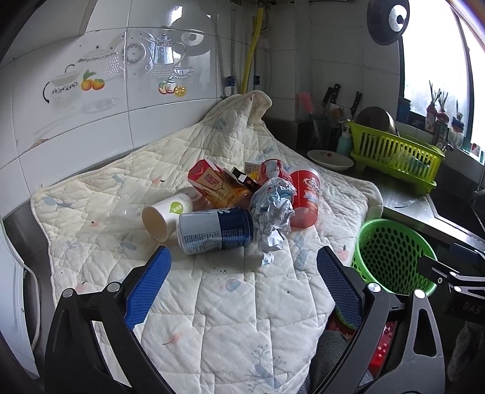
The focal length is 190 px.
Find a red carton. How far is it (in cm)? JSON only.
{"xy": [212, 183], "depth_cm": 35.2}
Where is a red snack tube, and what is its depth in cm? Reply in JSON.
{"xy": [304, 198], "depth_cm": 32.7}
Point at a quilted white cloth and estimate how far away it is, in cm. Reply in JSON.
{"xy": [212, 303], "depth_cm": 21.3}
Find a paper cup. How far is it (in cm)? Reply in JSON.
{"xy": [166, 212], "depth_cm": 28.5}
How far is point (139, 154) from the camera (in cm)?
42.2
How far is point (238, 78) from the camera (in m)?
0.644
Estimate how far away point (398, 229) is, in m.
0.393
